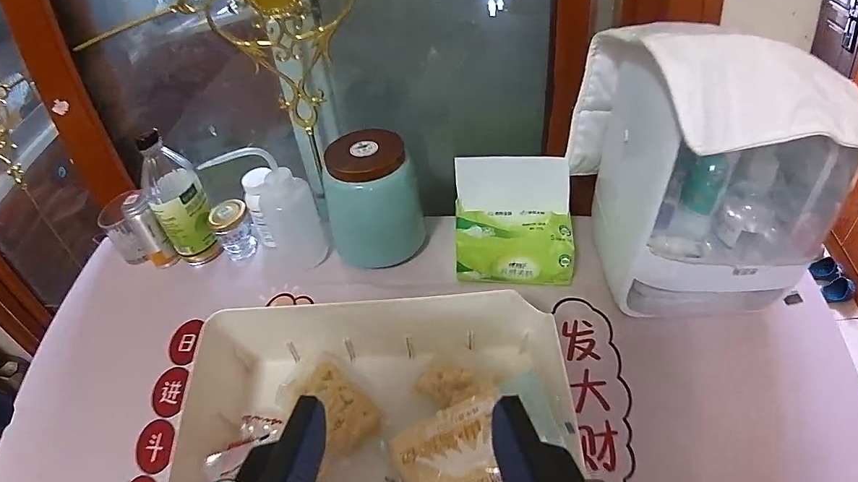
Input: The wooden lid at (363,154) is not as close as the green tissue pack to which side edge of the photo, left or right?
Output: Right.
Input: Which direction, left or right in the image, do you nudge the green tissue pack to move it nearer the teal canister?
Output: Left.
